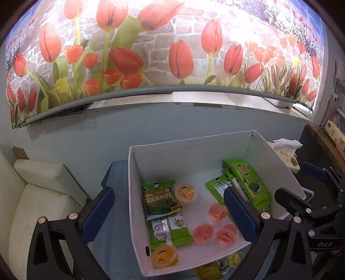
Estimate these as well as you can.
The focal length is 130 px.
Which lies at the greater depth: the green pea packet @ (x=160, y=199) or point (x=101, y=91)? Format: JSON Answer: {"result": "point (x=101, y=91)"}
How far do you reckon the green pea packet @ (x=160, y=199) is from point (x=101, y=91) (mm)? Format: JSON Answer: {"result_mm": 296}
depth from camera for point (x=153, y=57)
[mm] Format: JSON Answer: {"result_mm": 253}
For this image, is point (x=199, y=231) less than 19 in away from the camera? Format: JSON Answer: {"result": true}
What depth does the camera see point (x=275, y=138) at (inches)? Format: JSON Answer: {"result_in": 17.2}
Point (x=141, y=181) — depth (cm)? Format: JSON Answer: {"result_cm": 29.2}
